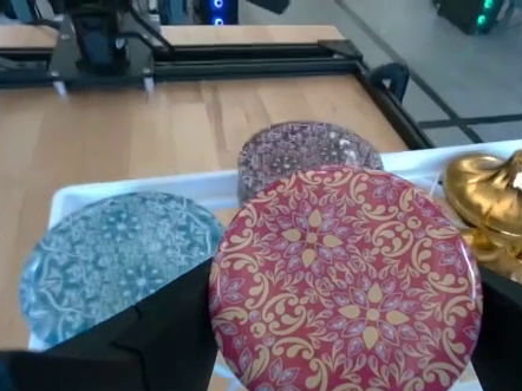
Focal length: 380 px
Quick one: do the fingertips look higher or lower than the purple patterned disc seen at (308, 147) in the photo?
In the photo, the fingertips appear lower than the purple patterned disc seen at (308, 147).
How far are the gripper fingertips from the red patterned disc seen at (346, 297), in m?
The separation between the fingertips and the red patterned disc seen at (346, 297) measures 0.026 meters.
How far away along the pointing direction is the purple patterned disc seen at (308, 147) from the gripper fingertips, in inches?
Along the gripper's pointing direction, the purple patterned disc seen at (308, 147) lies ahead of the fingertips by 2.6 inches.
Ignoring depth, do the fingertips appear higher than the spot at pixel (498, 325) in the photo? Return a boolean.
True.
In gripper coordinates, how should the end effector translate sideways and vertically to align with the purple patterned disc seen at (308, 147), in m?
In the gripper frame, pointing the fingers straight at the purple patterned disc seen at (308, 147) calls for a shift of 0.010 meters left and 0.024 meters up.
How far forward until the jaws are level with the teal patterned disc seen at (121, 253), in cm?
Only counting the approach direction, the teal patterned disc seen at (121, 253) is forward of the fingertip plane by 0.9 centimeters.
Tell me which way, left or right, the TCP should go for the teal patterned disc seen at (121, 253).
Measured against the claw, the teal patterned disc seen at (121, 253) lies left.
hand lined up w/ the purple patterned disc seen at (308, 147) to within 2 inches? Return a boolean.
True
